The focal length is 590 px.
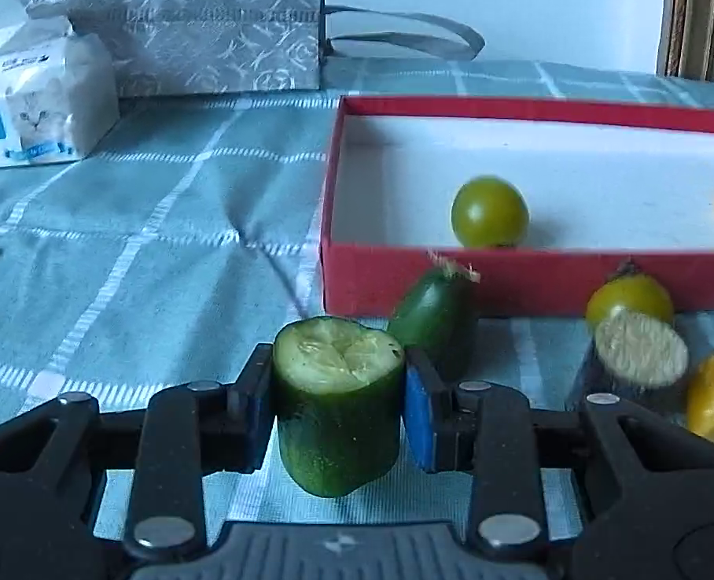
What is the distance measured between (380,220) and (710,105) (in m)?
0.427

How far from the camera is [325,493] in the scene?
0.147m

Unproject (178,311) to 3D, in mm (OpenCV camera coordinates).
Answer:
(-74, 10, 237)

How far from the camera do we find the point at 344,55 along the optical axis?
57.8 centimetres

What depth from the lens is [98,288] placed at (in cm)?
25.0

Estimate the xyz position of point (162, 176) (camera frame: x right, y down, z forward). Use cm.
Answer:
(-12.1, -6.9, 34.7)

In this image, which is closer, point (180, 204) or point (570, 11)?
point (180, 204)

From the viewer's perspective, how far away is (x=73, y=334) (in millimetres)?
224

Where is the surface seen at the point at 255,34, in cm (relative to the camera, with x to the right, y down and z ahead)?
(-8.4, -21.0, 45.0)

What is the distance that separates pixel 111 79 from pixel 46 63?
0.084m

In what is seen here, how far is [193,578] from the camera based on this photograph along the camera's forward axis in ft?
0.184

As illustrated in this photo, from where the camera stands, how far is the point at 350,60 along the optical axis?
56.6 cm

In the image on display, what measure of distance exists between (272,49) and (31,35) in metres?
0.198

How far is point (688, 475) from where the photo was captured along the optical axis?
0.221ft

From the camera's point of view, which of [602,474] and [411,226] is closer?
[602,474]

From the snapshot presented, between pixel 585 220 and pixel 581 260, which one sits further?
pixel 585 220

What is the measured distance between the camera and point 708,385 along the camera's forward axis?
0.178 metres

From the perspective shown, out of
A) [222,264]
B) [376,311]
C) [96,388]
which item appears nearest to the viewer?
[96,388]

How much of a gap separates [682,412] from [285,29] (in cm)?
41.4

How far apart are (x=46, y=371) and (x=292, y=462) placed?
12.0 centimetres

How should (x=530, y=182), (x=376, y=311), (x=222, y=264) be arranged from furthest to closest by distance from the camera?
(x=530, y=182), (x=222, y=264), (x=376, y=311)

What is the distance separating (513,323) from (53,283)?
8.12 inches

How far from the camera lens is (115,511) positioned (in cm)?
15.3
